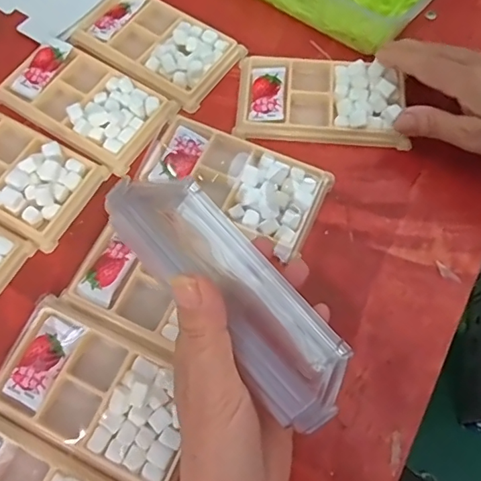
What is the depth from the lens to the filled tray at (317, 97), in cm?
39.9
